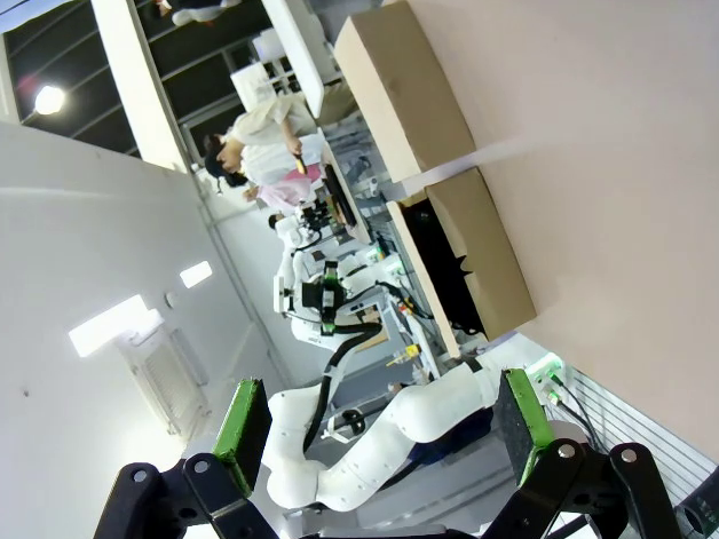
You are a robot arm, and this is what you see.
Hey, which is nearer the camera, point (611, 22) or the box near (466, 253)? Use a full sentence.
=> In the comparison between point (611, 22) and the box near (466, 253), the closer to the camera is point (611, 22).
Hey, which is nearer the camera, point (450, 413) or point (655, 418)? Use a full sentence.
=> In the comparison between point (450, 413) and point (655, 418), the closer to the camera is point (655, 418).
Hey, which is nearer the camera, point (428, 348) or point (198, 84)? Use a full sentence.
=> In the comparison between point (428, 348) and point (198, 84), the closer to the camera is point (428, 348).
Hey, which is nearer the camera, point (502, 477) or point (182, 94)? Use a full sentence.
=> In the comparison between point (502, 477) and point (182, 94), the closer to the camera is point (502, 477).
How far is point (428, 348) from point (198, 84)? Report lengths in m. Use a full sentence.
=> The Euclidean distance from point (428, 348) to point (198, 84) measures 5.29 meters.
